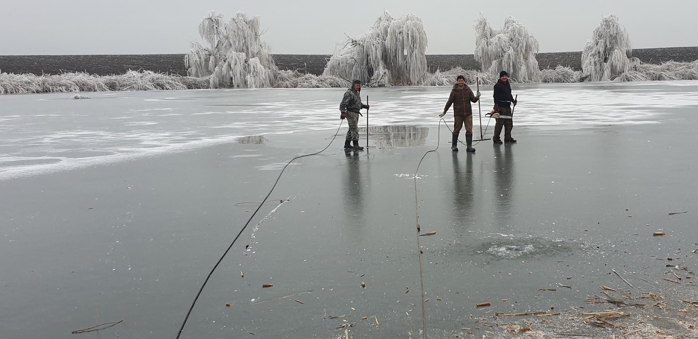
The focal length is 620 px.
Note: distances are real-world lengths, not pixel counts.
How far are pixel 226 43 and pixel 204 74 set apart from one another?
3693 millimetres

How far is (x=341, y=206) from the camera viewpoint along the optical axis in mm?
6952

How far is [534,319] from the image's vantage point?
366 centimetres

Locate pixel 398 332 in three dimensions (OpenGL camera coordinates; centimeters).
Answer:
(30, -95, -365)

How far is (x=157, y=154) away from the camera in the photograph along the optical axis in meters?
11.7

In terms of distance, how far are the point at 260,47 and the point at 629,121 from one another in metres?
34.1

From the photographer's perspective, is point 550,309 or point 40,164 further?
point 40,164

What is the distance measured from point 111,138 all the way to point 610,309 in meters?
13.1

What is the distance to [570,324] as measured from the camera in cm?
355

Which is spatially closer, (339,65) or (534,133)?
(534,133)

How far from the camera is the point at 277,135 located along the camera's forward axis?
14463mm

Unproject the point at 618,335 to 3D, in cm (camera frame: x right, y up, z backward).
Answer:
(152, -94, -336)

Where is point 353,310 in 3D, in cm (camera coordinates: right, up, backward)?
(4, -90, -403)

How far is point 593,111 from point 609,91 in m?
13.8

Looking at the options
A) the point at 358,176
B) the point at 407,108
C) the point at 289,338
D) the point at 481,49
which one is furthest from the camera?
the point at 481,49

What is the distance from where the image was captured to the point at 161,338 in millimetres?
3872

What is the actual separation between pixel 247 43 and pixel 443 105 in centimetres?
2466

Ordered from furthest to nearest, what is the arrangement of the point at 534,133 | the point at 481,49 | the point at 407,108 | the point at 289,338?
the point at 481,49 > the point at 407,108 > the point at 534,133 > the point at 289,338

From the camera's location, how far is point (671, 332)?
3.35 m

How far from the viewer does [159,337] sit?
3.89 meters

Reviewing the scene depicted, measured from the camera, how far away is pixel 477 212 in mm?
6376

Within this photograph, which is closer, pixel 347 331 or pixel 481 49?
pixel 347 331

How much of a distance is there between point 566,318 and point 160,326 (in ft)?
8.20
